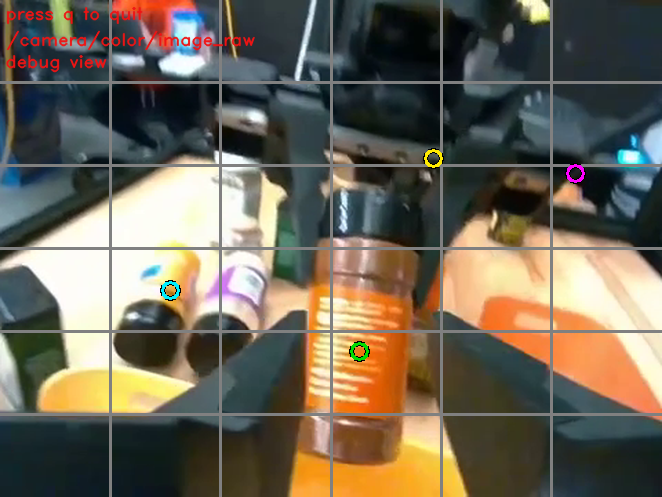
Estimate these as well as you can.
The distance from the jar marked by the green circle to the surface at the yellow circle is 4.4 inches.
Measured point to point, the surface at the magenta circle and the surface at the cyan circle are 10.7 inches apart.
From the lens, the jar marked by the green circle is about 6.2 inches away.
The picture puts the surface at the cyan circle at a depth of 12.9 inches.
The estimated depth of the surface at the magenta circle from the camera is 8.8 inches.
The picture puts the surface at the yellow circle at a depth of 8.9 inches.
